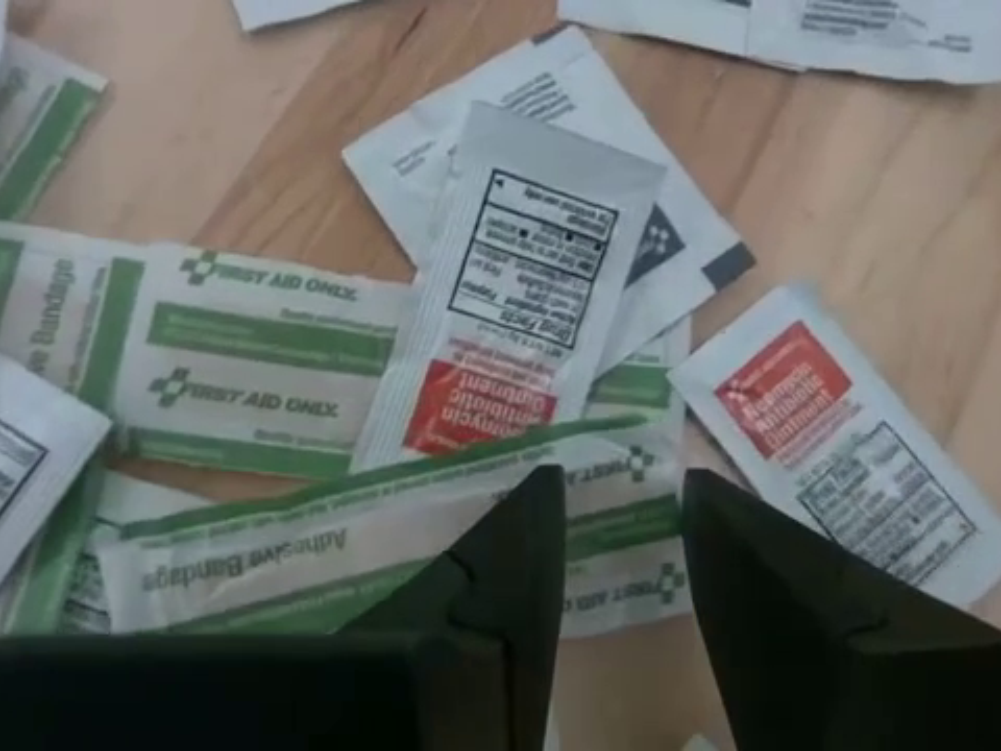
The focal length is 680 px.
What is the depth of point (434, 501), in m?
0.108
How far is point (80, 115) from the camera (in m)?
0.114
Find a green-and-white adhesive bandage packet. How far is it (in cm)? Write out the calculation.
Location: (240, 341)
Opposite edges: (158, 457), (188, 248)
Span in the image = √((188 - 158)² + (457 - 248)²) = 211 px
Physical span ≈ 3.4 cm
Depth = focal length × physical span / span in the image = 680 × 3.4 / 211 = 11.0 cm
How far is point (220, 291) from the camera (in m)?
0.111
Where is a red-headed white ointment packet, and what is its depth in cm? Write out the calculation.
Location: (816, 428)
Opposite edges: (729, 326), (965, 605)
Span in the image = √((965 - 729)² + (605 - 326)²) = 365 px
Physical span ≈ 6.2 cm
Depth = focal length × physical span / span in the image = 680 × 6.2 / 365 = 11.6 cm
